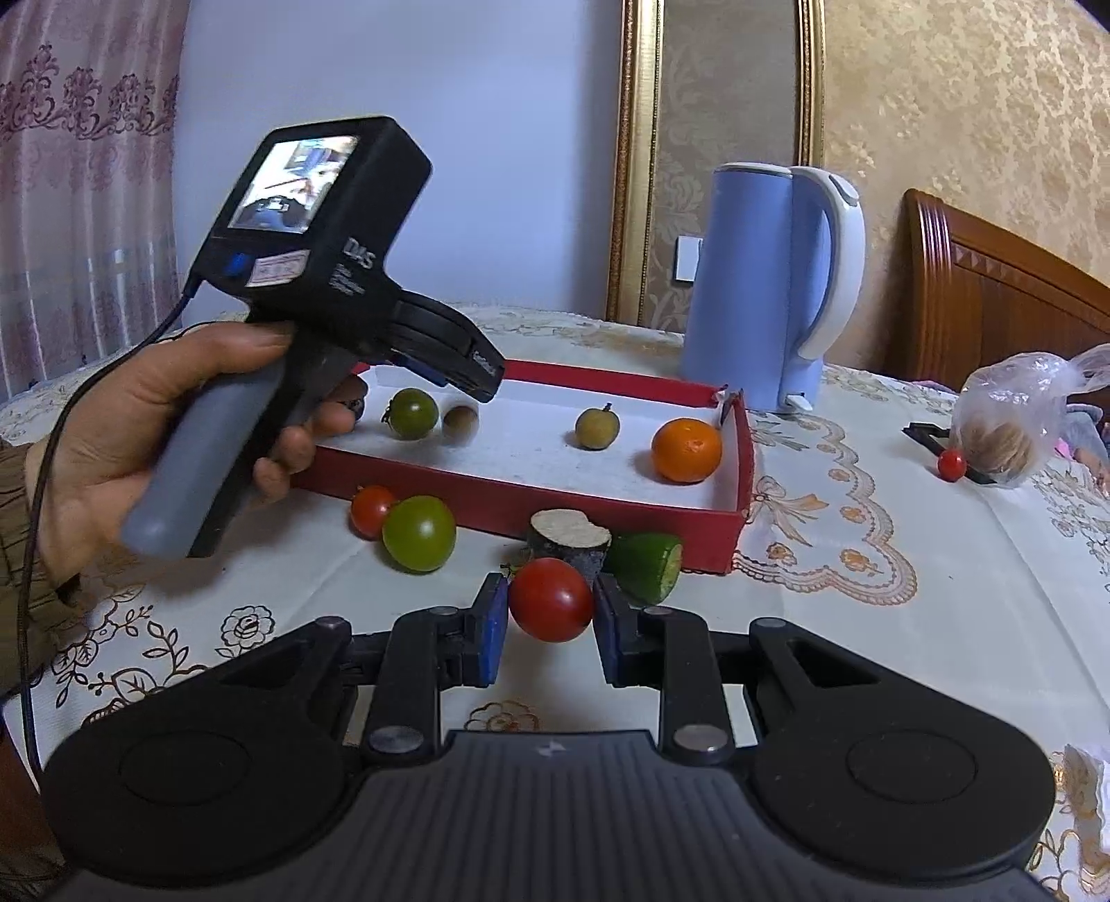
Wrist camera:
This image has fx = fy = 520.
Does dragging the blue kettle leftward take it away from the middle of the image?
1: yes
2: no

2

If a lid made to fit the red cherry tomato at <549, 593> were put over the orange at <687, 452>, would it be too small?
1: no
2: yes

2

If a short strip of tape had to go all the way around its width, which is it more likely to reach around, the orange at <687, 452> or the red cherry tomato at <549, 593>?
1: the red cherry tomato
2: the orange

1

If the robot clears objects from left to right in the image, which does it pick first, the green tomato at <417, 531> or the blue kettle?
1: the green tomato
2: the blue kettle

1

Which direction, left or right, is a sideways-moving arm going if it passes over the green tomato at <417, 531> before the orange at <687, 452>?
1: left
2: right

2

